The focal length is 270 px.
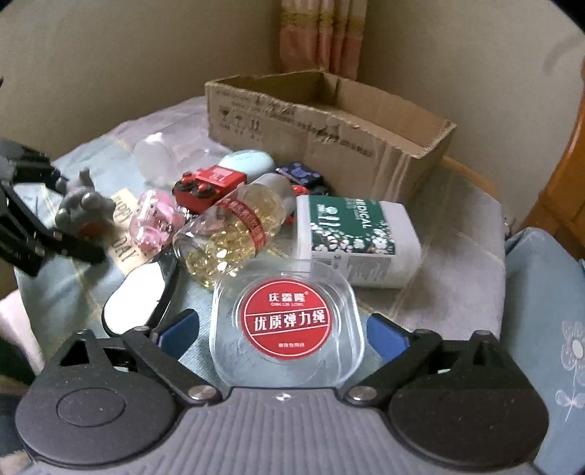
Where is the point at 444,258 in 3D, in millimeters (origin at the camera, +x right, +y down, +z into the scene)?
(151, 7, 223)

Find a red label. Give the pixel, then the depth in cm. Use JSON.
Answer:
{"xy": [287, 321], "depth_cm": 11.8}

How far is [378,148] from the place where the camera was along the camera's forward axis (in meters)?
0.192

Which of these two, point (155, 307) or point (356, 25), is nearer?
point (155, 307)

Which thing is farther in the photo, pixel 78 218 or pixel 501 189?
pixel 501 189

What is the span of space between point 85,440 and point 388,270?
174 millimetres

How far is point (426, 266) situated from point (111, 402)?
0.235m

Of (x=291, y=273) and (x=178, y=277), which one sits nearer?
(x=291, y=273)

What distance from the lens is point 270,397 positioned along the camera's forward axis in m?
0.056

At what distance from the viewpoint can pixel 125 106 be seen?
0.503 meters

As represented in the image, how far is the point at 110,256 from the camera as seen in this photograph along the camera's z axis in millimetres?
185

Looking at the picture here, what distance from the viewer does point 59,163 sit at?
0.274 metres

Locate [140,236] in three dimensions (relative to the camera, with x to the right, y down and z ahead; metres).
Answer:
(-0.104, -0.010, 0.181)

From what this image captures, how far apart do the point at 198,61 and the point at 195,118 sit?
1.195 feet

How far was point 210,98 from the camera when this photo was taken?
0.278 m

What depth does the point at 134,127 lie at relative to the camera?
341 mm

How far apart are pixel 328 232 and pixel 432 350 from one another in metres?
0.105

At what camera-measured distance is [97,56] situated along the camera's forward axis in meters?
0.369
